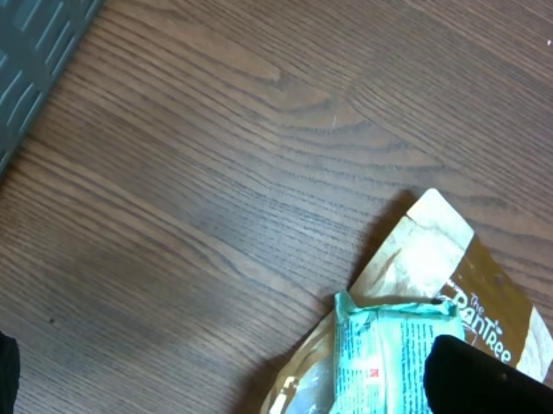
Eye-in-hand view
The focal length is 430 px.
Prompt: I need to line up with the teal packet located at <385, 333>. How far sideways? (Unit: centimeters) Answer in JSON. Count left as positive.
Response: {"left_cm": -9.8}

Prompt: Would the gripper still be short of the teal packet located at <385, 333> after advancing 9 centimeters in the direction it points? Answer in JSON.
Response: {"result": true}

